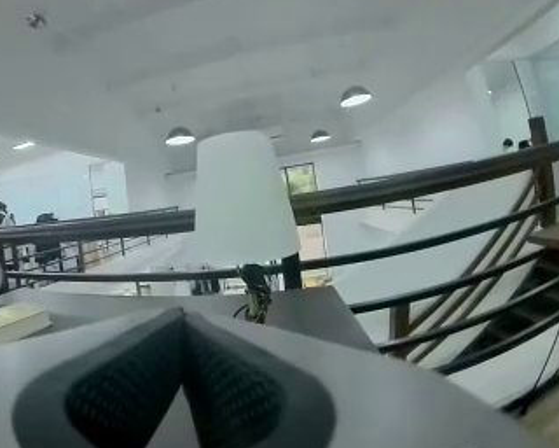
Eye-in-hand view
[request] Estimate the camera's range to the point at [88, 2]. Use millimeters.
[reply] 1771 millimeters
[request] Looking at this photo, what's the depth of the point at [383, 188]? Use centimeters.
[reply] 87.3 centimeters
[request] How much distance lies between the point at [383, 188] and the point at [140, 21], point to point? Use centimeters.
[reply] 354.0 centimeters
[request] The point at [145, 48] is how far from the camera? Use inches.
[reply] 117.1 inches
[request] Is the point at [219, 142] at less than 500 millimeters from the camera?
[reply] Yep
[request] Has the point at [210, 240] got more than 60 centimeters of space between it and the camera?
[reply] Nope
